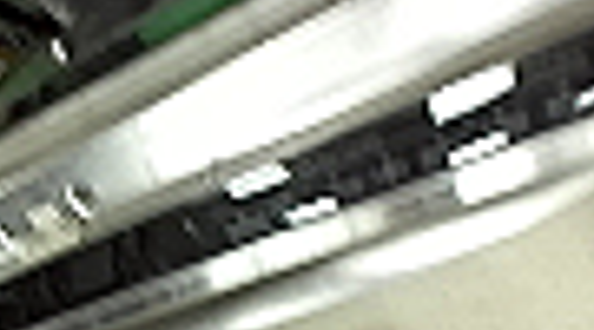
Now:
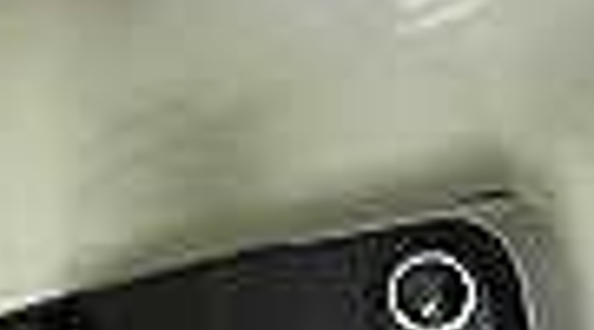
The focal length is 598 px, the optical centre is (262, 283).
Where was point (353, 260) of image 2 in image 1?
out of view
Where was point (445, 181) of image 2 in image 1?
out of view
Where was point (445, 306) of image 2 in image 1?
out of view
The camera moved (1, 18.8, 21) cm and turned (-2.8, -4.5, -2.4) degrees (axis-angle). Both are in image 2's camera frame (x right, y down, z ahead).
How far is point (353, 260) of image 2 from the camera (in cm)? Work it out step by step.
Match in image 1: out of view, so can't triangulate
Depth ≈ 41.3 cm
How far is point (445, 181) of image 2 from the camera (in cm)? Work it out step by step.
Match in image 1: out of view, so can't triangulate
Depth ≈ 66.1 cm
